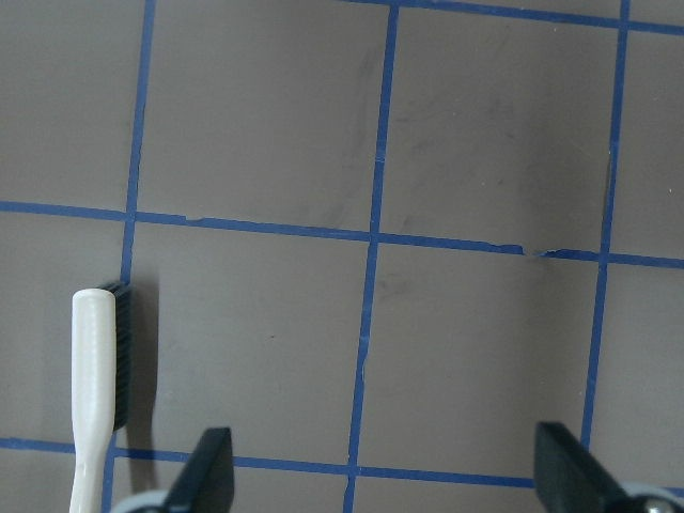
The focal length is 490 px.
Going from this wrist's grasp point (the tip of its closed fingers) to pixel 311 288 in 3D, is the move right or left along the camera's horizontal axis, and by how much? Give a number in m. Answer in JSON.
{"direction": "left", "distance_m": 0.048}

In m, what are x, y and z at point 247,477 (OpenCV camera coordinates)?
(-0.102, 0.227, 0.500)

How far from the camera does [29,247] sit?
1.615 ft

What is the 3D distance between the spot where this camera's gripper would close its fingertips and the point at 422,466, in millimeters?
385

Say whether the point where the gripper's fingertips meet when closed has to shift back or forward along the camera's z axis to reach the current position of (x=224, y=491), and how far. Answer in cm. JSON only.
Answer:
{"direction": "back", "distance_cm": 2.4}

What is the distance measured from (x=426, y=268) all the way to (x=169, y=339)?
0.884 feet

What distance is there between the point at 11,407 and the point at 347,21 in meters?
0.516

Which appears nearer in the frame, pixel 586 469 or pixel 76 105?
pixel 586 469

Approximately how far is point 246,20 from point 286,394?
378 millimetres

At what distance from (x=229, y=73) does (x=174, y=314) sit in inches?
9.78

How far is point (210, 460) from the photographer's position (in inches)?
4.88

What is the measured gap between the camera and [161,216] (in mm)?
495

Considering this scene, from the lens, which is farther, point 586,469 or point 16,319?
point 16,319

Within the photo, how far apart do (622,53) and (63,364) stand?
2.132ft

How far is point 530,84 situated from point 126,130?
0.410 m

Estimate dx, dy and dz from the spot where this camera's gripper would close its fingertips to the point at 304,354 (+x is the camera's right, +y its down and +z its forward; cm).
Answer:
(-5.6, 4.3, 34.1)

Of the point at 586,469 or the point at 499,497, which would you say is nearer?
the point at 586,469

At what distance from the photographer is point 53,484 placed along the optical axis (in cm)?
49.6

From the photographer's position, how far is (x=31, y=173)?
491mm

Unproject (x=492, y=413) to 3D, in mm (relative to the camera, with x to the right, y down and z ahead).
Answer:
(147, 164, 505)

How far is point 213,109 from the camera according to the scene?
0.494 meters

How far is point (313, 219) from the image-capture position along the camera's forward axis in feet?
1.637

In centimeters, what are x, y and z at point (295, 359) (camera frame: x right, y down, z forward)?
(-5.4, 10.8, 50.0)

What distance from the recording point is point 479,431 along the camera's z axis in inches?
19.88

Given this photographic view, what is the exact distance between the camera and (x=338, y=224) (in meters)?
0.500
